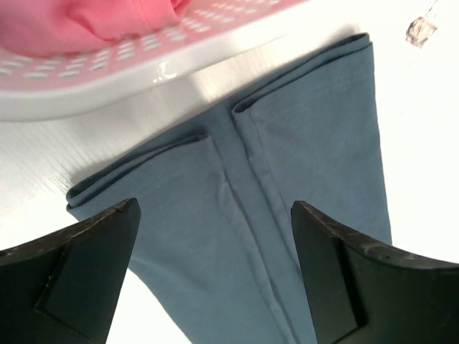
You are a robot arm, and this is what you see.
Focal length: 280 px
Moving the white plastic laundry basket @ (59, 86) over to the cloth @ (216, 183) requires a horizontal shift in the frame to the right.
the depth move for the cloth @ (216, 183) to reach the white plastic laundry basket @ (59, 86), relative to the camera, is closer
The answer for where the cloth @ (216, 183) is vertically in the image relative to the white plastic laundry basket @ (59, 86) is down.
